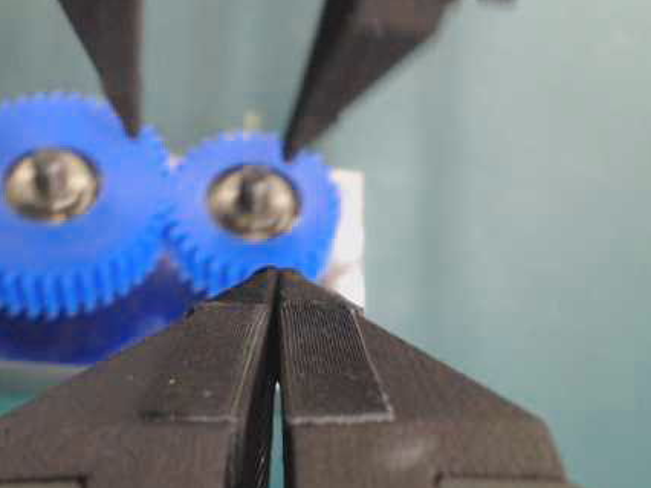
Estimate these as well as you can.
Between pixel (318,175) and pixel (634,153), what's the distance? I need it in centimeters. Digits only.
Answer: 18.3
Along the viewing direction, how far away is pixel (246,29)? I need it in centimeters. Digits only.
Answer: 47.2
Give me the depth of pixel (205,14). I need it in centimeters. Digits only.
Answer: 47.4
